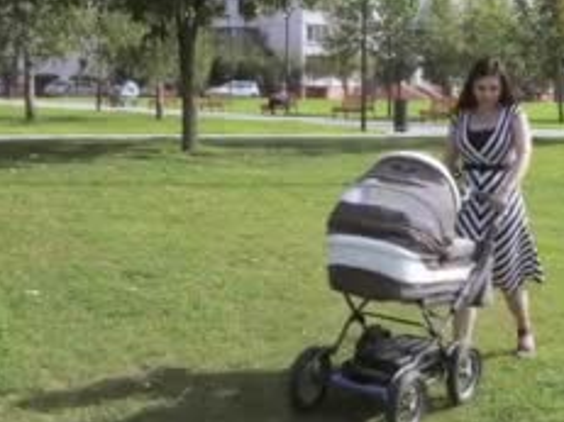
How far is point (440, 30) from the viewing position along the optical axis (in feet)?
209

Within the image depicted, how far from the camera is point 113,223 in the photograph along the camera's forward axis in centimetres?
1247

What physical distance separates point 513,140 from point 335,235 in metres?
1.41

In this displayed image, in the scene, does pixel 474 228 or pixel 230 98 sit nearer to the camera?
pixel 474 228

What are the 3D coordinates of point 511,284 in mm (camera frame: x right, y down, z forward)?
(1269, 408, 6621)

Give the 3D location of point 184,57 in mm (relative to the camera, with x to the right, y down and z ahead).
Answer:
(-1856, -2956, 23407)

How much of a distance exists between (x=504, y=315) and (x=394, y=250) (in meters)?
3.07

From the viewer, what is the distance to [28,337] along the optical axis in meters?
7.51

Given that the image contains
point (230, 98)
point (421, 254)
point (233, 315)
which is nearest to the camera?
point (421, 254)

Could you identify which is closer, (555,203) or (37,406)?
(37,406)

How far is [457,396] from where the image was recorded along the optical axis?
6.07m

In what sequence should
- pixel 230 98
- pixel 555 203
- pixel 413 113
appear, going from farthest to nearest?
1. pixel 230 98
2. pixel 413 113
3. pixel 555 203

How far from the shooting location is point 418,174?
18.6 ft

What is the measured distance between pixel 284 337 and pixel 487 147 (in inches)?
75.4

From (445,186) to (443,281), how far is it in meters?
0.45

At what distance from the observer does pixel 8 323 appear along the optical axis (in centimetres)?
785

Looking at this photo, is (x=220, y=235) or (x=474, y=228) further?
(x=220, y=235)

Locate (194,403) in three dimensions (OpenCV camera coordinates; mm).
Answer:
(-433, 967, 6217)

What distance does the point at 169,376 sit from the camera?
22.0 ft

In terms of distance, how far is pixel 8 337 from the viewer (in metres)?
7.47

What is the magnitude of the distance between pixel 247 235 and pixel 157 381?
5282 mm

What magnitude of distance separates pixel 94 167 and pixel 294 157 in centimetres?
472

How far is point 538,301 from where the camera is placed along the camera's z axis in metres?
8.85
